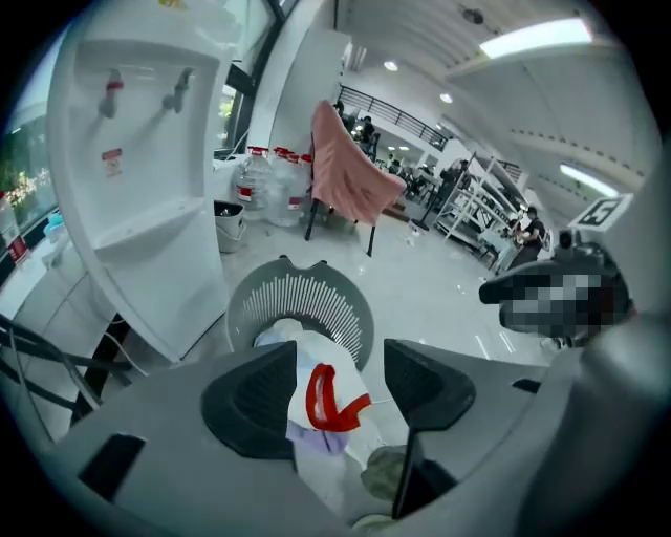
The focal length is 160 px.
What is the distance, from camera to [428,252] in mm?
1801

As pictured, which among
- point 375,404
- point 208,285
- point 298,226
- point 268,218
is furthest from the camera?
point 298,226

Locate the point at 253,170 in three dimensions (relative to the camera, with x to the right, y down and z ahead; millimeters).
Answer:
(-581, -643, 879)

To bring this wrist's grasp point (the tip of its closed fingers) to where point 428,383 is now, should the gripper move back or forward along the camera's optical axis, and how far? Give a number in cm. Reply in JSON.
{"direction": "back", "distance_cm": 6.0}

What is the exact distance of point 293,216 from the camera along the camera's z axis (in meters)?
1.122

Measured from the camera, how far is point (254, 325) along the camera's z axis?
0.442m

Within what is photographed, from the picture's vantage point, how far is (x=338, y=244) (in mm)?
1206

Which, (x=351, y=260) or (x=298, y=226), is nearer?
(x=351, y=260)

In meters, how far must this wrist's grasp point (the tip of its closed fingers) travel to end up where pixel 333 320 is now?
0.447

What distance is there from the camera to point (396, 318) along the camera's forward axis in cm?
81.6

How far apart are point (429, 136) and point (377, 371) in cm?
743.3

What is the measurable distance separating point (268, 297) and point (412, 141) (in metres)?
7.141

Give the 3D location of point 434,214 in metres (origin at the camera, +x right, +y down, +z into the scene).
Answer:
(2.200, -1.229, 3.292)

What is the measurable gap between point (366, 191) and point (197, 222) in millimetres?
896

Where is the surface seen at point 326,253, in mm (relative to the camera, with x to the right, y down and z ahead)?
(-94, -93, 1067)

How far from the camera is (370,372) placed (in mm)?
551

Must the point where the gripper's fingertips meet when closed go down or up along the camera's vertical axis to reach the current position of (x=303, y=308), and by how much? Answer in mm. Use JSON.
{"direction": "down", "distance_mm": 105}

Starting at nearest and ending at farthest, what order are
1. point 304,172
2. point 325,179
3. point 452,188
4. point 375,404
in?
point 375,404, point 325,179, point 304,172, point 452,188

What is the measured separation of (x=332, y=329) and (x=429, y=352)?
0.525 meters

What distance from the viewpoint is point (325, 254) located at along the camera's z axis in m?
1.050

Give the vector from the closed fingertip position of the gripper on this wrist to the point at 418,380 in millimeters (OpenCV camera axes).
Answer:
(26, -4, -54)

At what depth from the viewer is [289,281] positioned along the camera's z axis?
1.607 feet

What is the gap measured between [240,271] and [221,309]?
0.865 feet

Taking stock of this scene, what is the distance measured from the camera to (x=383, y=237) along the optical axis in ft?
5.345

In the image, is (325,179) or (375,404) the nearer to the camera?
(375,404)

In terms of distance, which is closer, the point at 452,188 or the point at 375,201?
the point at 375,201

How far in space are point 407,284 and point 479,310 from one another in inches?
34.71
